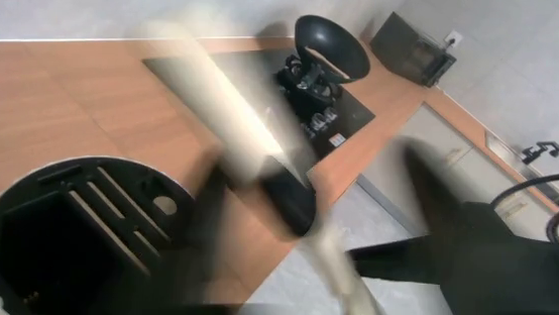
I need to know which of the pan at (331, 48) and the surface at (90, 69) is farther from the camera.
The pan at (331, 48)
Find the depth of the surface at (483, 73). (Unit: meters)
1.727m
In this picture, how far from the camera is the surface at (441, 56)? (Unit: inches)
65.6in
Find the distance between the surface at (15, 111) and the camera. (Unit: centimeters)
47.7cm
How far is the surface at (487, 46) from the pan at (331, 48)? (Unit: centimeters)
108.4cm
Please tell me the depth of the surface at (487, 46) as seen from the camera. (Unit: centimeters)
168.4cm
